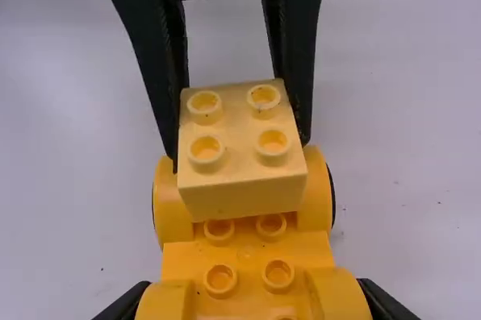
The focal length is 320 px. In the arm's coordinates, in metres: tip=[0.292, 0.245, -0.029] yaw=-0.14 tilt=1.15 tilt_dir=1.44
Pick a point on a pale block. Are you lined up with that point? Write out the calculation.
Pale block: pixel (240, 147)
Spot straight below the gripper: (258, 298)
Gap right in the picture ≈ -0.004 m
Gap up in the picture ≈ 0.028 m
Picture right, in the arm's axes = (cos(yaw), sin(yaw)) = (cos(-0.14), sin(-0.14)) = (0.990, -0.140)
Picture up, in the arm's axes = (-sin(yaw), cos(yaw)) = (0.140, 0.990)
Move = gap right × picture right + gap up × picture up = -0.004 × (0.990, -0.140) + 0.028 × (0.140, 0.990) = (0.000, 0.028) m
New position = tip + move = (0.292, 0.245) + (0.000, 0.028) = (0.292, 0.273) m
Distance to move = √(0.000² + 0.028²) = 0.028 m
Lined up (within 0.02 m)? 0.028 ≥ 0.02, so no
